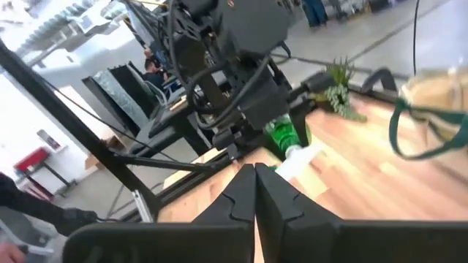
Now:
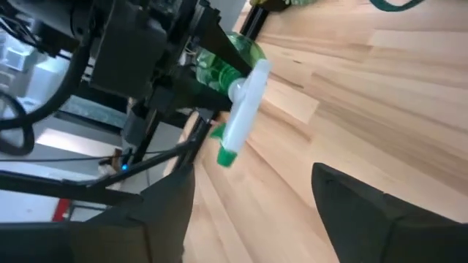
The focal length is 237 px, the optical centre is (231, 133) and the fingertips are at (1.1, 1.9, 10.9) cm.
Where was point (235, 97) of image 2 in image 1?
[289, 156]
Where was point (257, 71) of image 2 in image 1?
[310, 148]
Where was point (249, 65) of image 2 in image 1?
[308, 142]
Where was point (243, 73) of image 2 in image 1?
[301, 145]
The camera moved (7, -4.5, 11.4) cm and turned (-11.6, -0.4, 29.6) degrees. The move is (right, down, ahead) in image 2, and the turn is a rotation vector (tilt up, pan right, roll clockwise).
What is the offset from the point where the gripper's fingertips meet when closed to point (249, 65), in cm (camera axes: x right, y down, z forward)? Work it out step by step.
In image 1: (308, 142)
Lens distortion: small
Without the rotation = (308, 142) rotated by (11.6, 0.4, -29.6) degrees = (294, 54)
Parallax in x = 294 - 249 = 45 px
Pixels from centre = 294 - 231 = 63 px
Depth = (focal length * move right - pixels from centre * move ahead) / parallax = (237 * 7 - 63 * 11.4) / 45 = (1659 - 718.2) / 45 = 940.8 / 45 = 20.9 cm
Right of the camera = (x - centre x) * depth / focal length = (249 - 231) * 20.9 / 237 = 1.6 cm
Down from the camera = (y - centre y) * depth / focal length = (65 - 133) * 20.9 / 237 = -6.0 cm
From the fingertips = (right, down, depth) - fingertips = (1.6, -6.0, 20.9) - (1.1, 1.9, 10.9) = (0.5, -7.9, 10.0) cm
Between the fingers? no
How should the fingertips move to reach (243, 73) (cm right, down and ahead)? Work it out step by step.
In image 1: (301, 145)
Lens distortion: small
Without the rotation = (301, 145) rotated by (11.6, 0.4, -29.6) degrees = (289, 61)
Parallax in x = 289 - 243 = 46 px
Pixels from centre = 289 - 231 = 58 px
Depth = (focal length * move right - pixels from centre * move ahead) / parallax = (237 * 7 - 58 * 11.4) / 46 = (1659 - 661.2) / 46 = 997.8 / 46 = 21.7 cm
Right of the camera = (x - centre x) * depth / focal length = (243 - 231) * 21.7 / 237 = 1.1 cm
Down from the camera = (y - centre y) * depth / focal length = (73 - 133) * 21.7 / 237 = -5.5 cm
From the fingertips = (right, down, depth) - fingertips = (1.1, -5.5, 21.7) - (1.1, 1.9, 10.9) = (0.0, -7.4, 10.8) cm
Between the fingers? no
